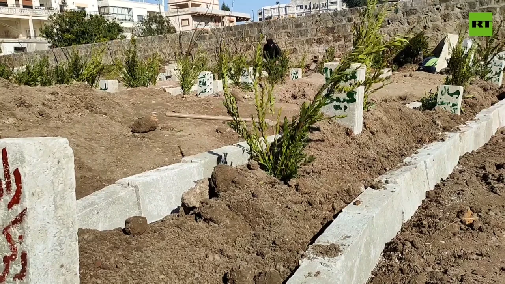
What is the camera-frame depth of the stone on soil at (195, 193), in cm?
266.0
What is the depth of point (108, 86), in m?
6.23
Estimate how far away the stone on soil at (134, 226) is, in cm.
211.1
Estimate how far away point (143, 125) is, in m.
4.24
